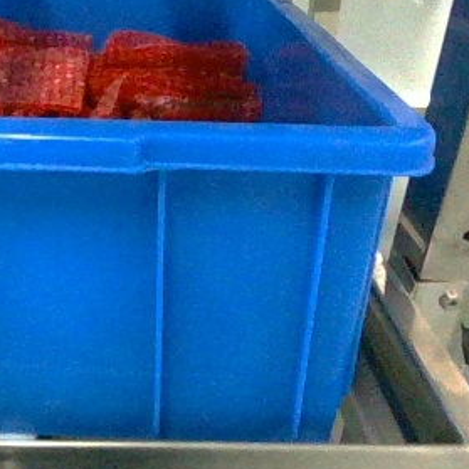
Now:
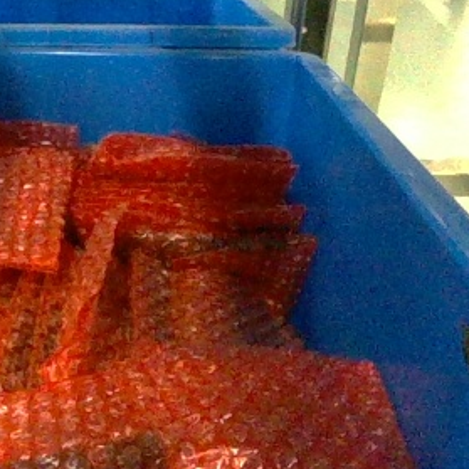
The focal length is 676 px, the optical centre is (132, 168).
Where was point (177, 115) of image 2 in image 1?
[164, 27]
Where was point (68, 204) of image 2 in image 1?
[86, 78]
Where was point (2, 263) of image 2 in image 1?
[44, 105]
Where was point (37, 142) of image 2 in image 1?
[62, 45]
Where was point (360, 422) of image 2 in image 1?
hidden
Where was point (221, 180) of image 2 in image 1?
[194, 65]
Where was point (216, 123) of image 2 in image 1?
[194, 37]
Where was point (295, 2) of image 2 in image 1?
out of view
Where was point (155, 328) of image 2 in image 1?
hidden
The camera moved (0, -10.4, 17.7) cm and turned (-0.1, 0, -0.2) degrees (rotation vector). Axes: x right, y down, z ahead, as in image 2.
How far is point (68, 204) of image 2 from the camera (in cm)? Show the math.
In image 1: (86, 78)
Lens distortion: small
With the camera's turn undone = (86, 78) rotated by (0.1, 0, 0.2) degrees = (86, 77)
Shift in y = 77 − 204 = -127 px
Pixels from centre = 77 − 168 = -91 px
Depth = (focal length × move down − pixels from centre × move ahead) ÷ shift = (676 × (-10.4) − (-91) × 17.7) ÷ (-127) = (-7030.4 − (-1610.7)) ÷ (-127) = -5419.7 ÷ (-127) = 42.7 cm
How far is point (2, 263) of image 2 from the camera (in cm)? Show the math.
In image 1: (44, 105)
Lens distortion: small
With the camera's turn undone = (44, 105) rotated by (0.1, 0, 0.2) degrees = (44, 104)
Shift in y = 104 − 263 = -159 px
Pixels from centre = 104 − 168 = -64 px
Depth = (focal length × move down − pixels from centre × move ahead) ÷ shift = (676 × (-10.4) − (-64) × 17.7) ÷ (-159) = (-7030.4 − (-1132.8)) ÷ (-159) = -5897.6 ÷ (-159) = 37.1 cm
